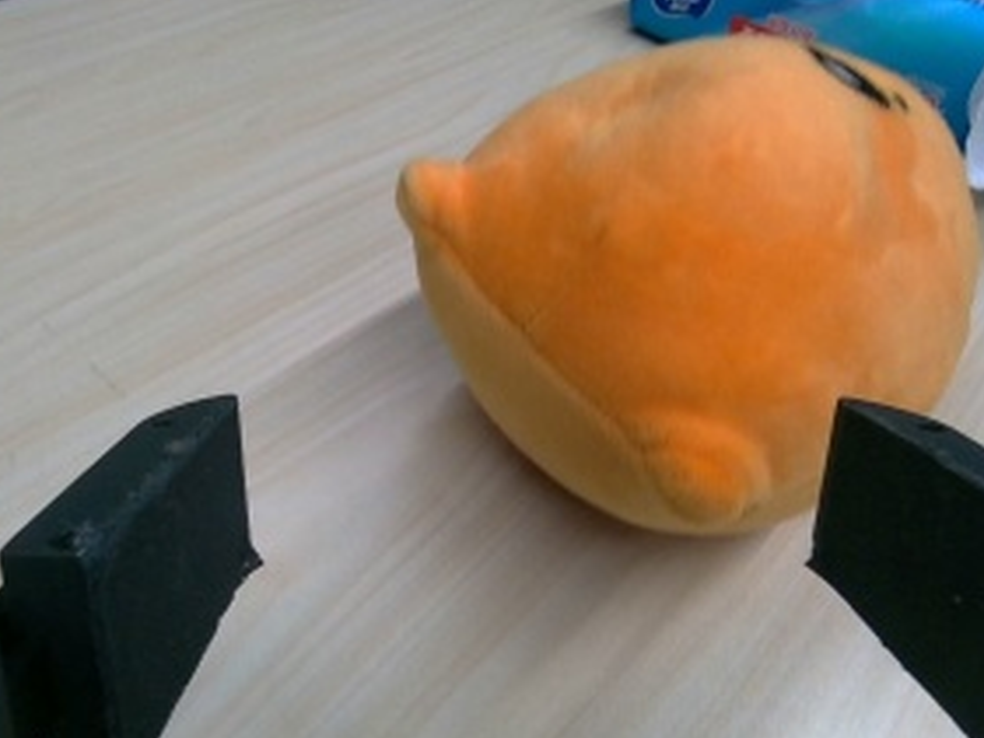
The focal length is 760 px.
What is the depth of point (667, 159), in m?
0.15
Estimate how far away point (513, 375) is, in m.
0.17
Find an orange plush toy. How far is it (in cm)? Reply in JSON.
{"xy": [702, 267], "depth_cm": 14.6}
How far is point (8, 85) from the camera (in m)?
0.34
